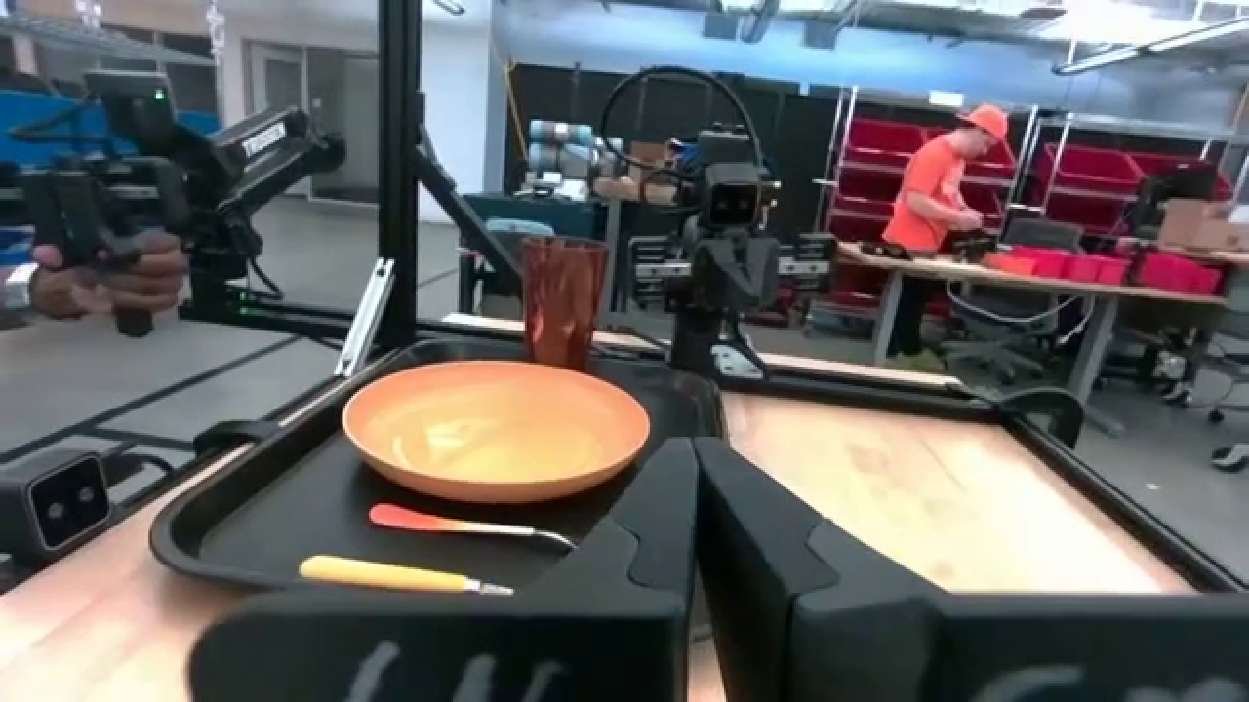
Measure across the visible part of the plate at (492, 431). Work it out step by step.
Real span ≈ 23.2 cm
Edge pixels: (346, 431), (648, 431)
Apparent span = 648 − 346 = 302 px
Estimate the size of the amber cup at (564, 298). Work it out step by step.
Real span ≈ 12.9 cm
Edge pixels: (564, 238), (564, 367)
Apparent span = 367 − 238 = 129 px
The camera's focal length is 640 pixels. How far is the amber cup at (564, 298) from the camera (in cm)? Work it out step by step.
Distance = focal length × real span ÷ apparent span = 640 × 12.9 ÷ 129 = 64.0 cm
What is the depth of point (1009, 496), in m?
0.557
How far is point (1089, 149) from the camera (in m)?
3.505
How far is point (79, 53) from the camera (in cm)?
305.7
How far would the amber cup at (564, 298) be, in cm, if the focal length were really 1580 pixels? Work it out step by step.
Distance = focal length × real span ÷ apparent span = 1580 × 12.9 ÷ 129 = 158.0 cm
